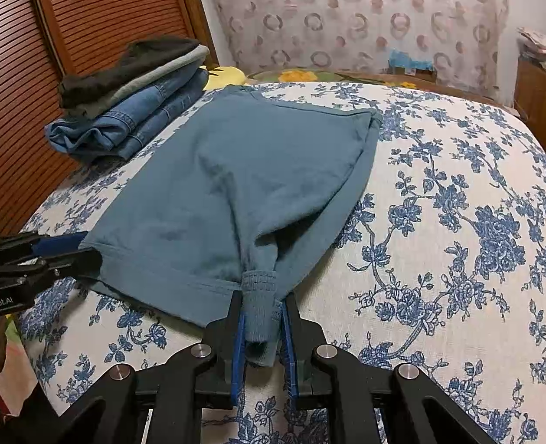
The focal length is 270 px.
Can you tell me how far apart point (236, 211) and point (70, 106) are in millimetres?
321

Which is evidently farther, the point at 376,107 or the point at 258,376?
the point at 376,107

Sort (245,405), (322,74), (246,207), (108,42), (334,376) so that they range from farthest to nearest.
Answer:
(322,74)
(108,42)
(246,207)
(245,405)
(334,376)

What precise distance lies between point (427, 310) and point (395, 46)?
2045mm

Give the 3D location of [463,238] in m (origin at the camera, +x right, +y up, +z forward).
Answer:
(0.132, -0.009, 0.154)

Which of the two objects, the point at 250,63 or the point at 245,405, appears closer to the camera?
the point at 245,405

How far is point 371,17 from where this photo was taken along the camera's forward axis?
1.409m

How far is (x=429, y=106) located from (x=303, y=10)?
187.6 cm

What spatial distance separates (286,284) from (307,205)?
2.29 inches

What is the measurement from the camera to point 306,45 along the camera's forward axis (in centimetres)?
174.3

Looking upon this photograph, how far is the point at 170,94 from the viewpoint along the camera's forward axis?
37.0cm

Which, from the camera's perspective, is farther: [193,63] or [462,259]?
[193,63]

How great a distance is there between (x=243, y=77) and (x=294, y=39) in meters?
0.965

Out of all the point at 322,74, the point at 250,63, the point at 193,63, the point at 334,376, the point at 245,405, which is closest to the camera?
the point at 334,376

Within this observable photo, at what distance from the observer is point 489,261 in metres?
0.137

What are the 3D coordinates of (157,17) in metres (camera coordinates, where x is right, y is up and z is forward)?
(-0.491, 0.898, 0.848)

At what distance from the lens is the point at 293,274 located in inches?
6.28

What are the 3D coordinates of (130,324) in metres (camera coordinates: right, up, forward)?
(-0.097, -0.069, 0.157)

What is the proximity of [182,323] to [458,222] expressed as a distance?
20.2cm

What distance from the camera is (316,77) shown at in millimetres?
1232

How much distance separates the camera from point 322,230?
0.177 meters

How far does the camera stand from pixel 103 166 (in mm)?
345

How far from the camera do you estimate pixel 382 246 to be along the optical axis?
6.45 inches
